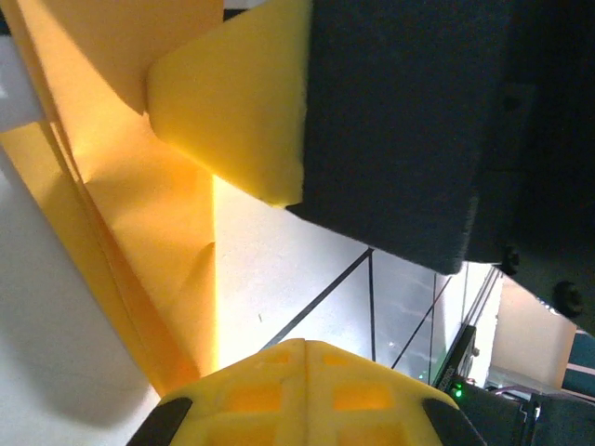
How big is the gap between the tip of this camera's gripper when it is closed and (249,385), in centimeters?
2.5

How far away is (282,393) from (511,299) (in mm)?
660

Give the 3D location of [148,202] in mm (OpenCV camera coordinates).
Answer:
(-33, -5, 81)

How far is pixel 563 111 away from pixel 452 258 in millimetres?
32

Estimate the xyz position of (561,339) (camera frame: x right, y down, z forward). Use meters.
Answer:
(0.428, 0.185, 0.587)

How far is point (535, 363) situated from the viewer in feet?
2.071

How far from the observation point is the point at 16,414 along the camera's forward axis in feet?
0.225

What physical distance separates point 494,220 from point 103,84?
0.264ft

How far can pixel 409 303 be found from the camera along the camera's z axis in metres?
0.241

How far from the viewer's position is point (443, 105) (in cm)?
5.7

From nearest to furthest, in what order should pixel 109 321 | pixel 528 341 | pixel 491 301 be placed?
pixel 109 321 → pixel 491 301 → pixel 528 341

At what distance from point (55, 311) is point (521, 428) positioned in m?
0.374

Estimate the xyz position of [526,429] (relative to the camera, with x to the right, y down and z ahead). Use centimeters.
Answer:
(19.6, 17.4, 30.9)

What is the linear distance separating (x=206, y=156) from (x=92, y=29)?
0.102 ft

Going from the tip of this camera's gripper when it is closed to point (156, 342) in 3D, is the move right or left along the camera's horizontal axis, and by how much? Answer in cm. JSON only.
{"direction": "left", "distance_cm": 3.5}

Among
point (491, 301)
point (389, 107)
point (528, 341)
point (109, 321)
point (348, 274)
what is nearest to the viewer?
point (389, 107)

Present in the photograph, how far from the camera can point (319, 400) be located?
0.064m

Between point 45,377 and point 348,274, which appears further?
point 348,274

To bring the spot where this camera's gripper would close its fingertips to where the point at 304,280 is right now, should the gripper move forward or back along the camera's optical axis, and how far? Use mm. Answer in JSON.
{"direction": "forward", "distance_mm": 43}

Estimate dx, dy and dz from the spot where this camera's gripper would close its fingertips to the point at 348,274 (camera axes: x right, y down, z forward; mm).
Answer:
(22, -12, 71)

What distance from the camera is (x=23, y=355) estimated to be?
6.8 centimetres

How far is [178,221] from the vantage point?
88mm

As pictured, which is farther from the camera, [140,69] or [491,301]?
[491,301]

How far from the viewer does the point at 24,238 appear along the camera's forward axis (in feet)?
0.211

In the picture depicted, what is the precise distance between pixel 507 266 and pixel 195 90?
2.89 inches

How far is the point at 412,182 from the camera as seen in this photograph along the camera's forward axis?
0.061m
